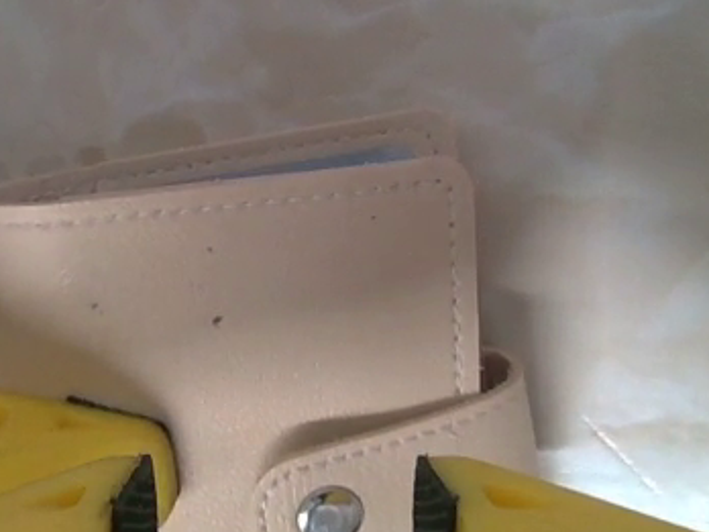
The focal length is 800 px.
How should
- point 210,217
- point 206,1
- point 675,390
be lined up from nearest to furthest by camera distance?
point 210,217 → point 675,390 → point 206,1

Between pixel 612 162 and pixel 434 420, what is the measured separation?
1.91 inches

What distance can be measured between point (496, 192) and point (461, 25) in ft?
0.094

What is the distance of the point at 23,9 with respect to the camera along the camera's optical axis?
0.184m

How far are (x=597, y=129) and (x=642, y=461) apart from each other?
2.12 inches

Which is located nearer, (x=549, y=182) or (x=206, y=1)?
(x=549, y=182)

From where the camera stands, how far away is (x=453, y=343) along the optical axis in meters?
0.120

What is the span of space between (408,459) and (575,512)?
0.046m

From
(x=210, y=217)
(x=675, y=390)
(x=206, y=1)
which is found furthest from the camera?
(x=206, y=1)

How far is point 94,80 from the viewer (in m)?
0.177

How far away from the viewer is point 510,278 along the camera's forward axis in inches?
5.50

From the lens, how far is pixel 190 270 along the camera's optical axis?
0.113 meters

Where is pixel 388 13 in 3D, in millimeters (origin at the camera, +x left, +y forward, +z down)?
(-6, 140, -45)

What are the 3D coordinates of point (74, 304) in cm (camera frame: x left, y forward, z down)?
(4.1, 11.4, 0.6)

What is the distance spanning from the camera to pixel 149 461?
9.8 cm

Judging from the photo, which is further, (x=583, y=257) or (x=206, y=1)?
(x=206, y=1)

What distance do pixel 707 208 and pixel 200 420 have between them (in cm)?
8.2

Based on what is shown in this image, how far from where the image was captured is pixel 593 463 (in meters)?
0.140

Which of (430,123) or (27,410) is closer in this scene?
(27,410)

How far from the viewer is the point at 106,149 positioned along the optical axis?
180 mm

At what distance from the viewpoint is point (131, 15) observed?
0.551 ft

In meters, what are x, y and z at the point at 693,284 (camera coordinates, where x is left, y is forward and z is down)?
(-0.051, 0.126, 0.002)

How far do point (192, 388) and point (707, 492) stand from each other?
81 mm
